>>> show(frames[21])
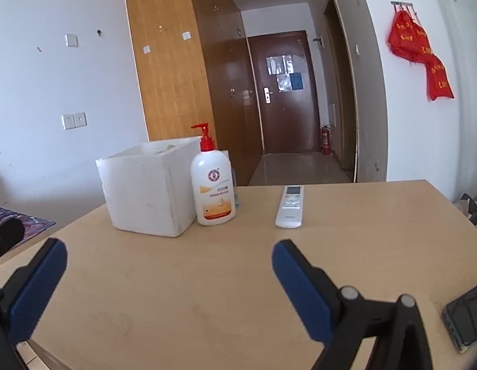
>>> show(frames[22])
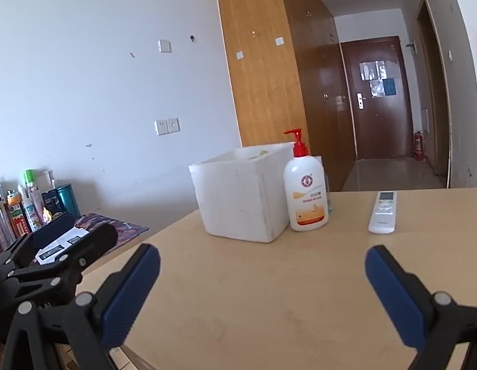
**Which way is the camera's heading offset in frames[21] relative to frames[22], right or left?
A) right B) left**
A) right

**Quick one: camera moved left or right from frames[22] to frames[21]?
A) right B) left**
A) right

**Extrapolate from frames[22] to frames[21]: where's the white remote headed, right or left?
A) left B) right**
A) left

